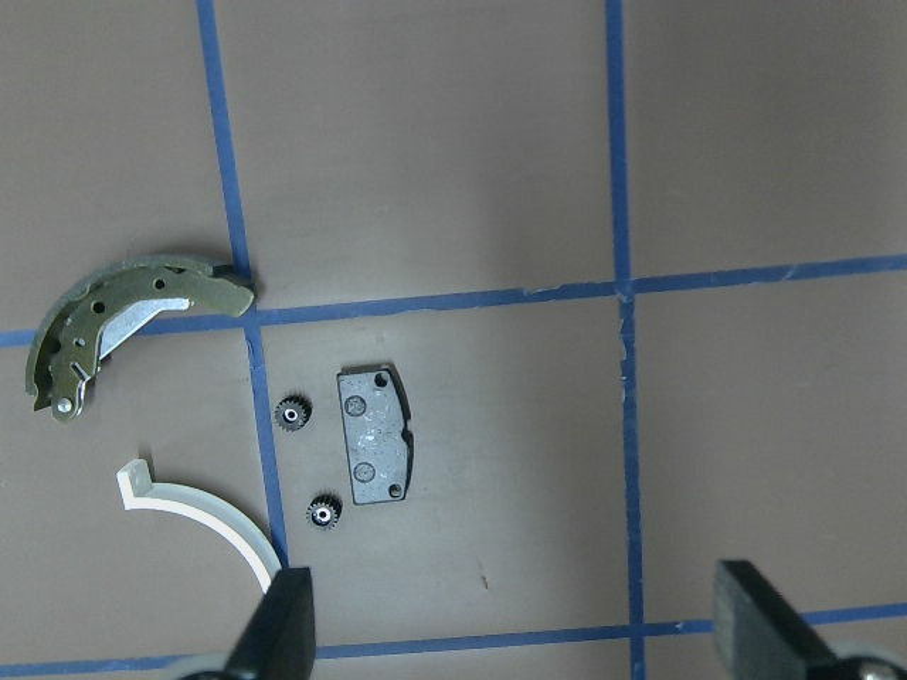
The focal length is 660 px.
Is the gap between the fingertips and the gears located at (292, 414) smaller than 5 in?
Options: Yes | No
No
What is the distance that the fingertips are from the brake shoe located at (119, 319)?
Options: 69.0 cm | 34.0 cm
34.0 cm
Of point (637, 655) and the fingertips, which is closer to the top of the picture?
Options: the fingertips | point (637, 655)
the fingertips
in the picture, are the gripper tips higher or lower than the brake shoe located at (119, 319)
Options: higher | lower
lower
